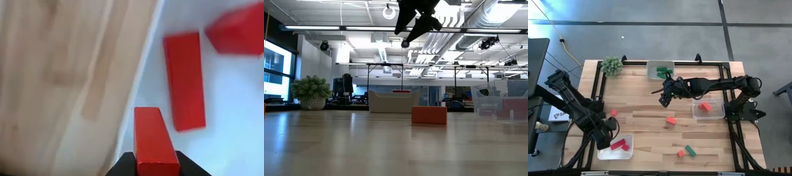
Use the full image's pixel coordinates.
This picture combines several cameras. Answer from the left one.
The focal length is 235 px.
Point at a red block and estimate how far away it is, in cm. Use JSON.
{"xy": [153, 161], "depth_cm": 8.2}
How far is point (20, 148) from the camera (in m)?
0.243
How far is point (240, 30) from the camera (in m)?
0.166
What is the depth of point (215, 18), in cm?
22.0
